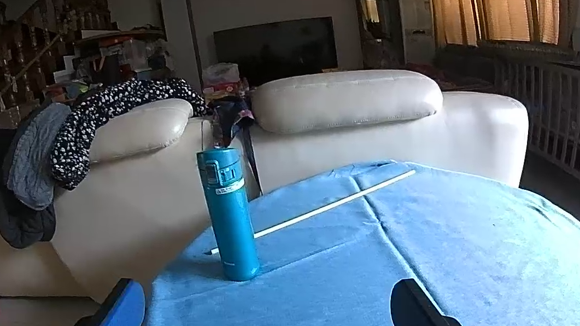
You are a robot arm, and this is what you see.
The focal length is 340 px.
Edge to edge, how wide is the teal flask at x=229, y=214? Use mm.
59 millimeters
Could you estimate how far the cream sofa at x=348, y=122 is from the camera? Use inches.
32.8 inches
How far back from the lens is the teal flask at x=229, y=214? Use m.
0.502 meters
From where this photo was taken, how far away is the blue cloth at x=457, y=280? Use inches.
17.8 inches
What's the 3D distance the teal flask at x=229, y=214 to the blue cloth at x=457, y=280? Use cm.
37.5 centimeters
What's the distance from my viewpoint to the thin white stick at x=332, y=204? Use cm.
73.7 centimeters
